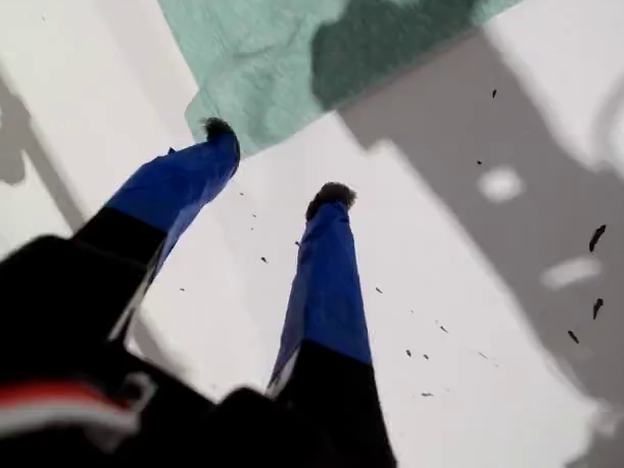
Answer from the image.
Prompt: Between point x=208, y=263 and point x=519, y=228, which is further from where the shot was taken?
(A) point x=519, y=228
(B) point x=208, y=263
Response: (B) point x=208, y=263

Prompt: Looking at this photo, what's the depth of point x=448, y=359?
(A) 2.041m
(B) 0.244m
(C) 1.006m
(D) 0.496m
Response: (B) 0.244m

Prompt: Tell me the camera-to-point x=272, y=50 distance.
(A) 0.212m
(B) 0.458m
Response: (A) 0.212m

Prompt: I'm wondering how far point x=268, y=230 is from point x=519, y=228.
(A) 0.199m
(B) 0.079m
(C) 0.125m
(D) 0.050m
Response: (C) 0.125m

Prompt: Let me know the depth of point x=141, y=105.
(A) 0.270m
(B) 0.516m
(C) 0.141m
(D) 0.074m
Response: (A) 0.270m

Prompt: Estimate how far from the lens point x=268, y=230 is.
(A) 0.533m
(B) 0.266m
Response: (B) 0.266m

